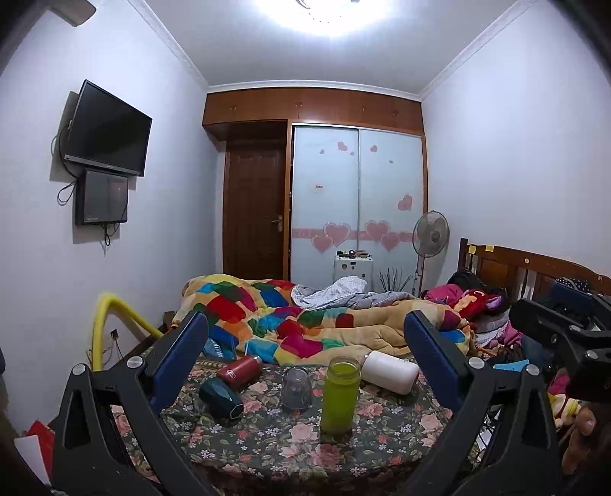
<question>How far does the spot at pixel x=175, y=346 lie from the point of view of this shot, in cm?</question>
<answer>8</answer>
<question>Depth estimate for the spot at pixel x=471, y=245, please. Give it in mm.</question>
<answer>1518</answer>
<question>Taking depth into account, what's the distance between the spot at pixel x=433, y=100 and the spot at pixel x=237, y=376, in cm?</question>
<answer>285</answer>
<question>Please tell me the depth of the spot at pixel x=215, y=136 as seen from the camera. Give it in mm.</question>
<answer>2662</answer>
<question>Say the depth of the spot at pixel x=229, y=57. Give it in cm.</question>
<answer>161</answer>
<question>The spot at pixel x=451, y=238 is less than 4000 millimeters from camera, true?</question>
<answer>Yep.</answer>
